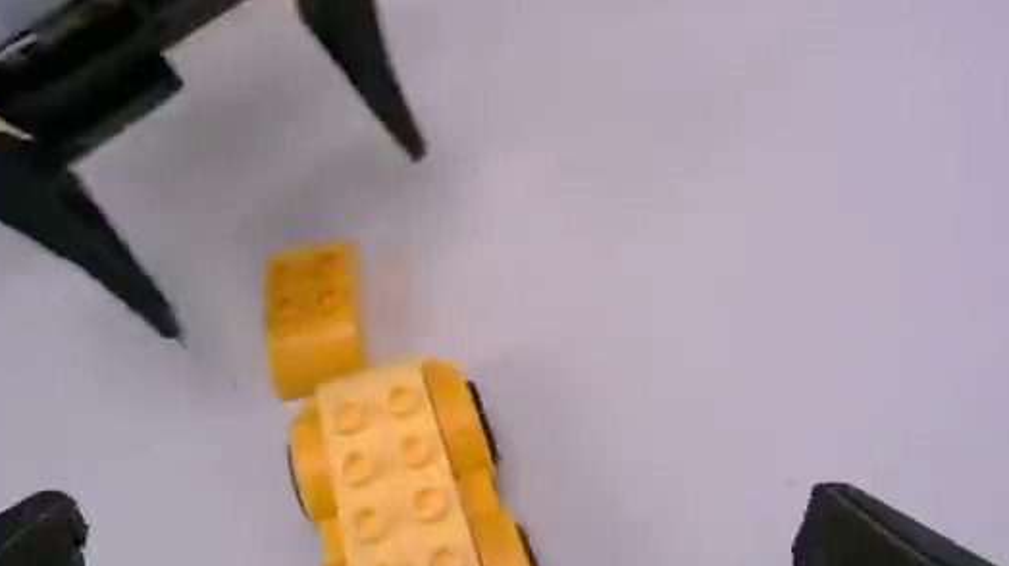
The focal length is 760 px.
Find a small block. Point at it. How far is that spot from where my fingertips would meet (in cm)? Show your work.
Where the fingertips would meet: at (445, 530), depth ≈ 9.5 cm
Small block: at (316, 316), depth ≈ 26.3 cm
Forward = object depth - fingertip depth = 26.3 - 9.5 = 16.8 cm
Right of the fingertips ≈ -4.3 cm
Down from the fingertips ≈ -1.3 cm
Straight-line distance = √(forward² + right² + down²) = √(16.8² + (-4.3)² + (-1.3)²) = 17.4 cm
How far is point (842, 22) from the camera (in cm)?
35.3
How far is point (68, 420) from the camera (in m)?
0.275
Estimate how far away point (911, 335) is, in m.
0.248
